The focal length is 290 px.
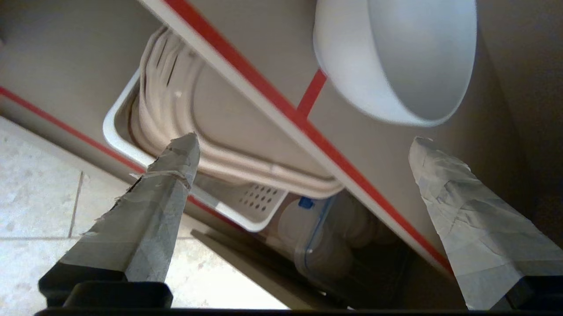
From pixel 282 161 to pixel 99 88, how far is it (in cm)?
35.5

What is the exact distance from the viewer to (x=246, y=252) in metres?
0.563

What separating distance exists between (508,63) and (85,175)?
0.674 metres

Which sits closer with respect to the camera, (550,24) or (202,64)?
(202,64)

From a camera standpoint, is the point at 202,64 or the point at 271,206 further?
the point at 271,206

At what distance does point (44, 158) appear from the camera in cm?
47.4

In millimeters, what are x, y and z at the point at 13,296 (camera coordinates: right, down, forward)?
(-442, 221, 463)

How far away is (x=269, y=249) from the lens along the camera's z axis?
1.920 ft

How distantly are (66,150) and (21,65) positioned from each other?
13.3 centimetres

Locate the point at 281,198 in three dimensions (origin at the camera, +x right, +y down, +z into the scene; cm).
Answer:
(-0.1, 5.5, 43.5)

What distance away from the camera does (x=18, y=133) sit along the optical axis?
369 mm

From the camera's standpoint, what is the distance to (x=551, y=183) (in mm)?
506

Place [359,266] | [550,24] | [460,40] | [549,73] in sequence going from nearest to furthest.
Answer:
[460,40] → [550,24] → [549,73] → [359,266]

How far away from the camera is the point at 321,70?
181mm

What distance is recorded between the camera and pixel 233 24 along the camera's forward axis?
0.143 metres

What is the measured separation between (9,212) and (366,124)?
0.567 meters

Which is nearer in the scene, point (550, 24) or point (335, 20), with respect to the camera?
point (335, 20)

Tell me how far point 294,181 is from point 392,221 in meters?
0.101

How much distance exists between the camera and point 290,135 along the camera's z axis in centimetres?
18.7

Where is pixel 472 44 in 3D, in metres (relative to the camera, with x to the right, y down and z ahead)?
(0.119, -0.074, 0.176)

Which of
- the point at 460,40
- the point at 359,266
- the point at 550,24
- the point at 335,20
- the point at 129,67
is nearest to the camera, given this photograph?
the point at 335,20

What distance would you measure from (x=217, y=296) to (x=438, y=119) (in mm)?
680

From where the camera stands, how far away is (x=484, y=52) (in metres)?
0.335
